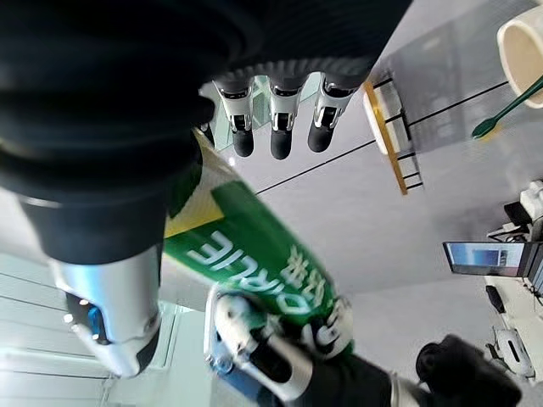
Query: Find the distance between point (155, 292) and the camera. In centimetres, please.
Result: Maybe 11.1 cm.
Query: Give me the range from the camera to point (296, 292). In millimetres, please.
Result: It's roughly 194 mm from the lens.
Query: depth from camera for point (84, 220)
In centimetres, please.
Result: 6.2 cm.
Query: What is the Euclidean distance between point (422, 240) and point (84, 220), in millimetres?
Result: It comes to 1073 mm.
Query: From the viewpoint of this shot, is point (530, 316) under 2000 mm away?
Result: yes
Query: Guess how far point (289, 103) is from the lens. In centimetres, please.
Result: It's roughly 16.5 cm from the lens.
